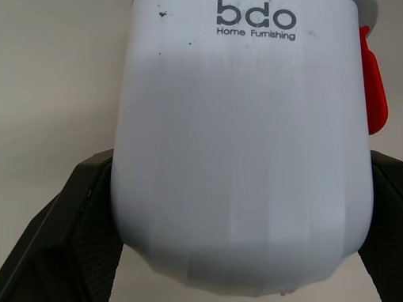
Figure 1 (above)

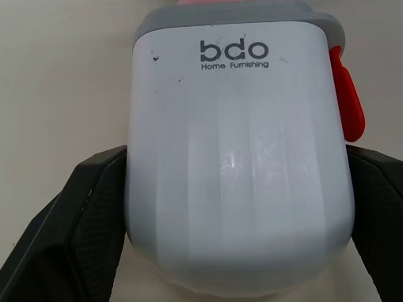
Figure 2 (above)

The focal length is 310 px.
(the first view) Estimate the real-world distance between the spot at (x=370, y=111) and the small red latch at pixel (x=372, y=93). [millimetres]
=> 5 mm.
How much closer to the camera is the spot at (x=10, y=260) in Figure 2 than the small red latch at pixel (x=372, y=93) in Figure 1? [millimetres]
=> 23 mm.
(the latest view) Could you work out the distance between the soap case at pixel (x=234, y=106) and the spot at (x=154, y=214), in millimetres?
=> 33 mm.
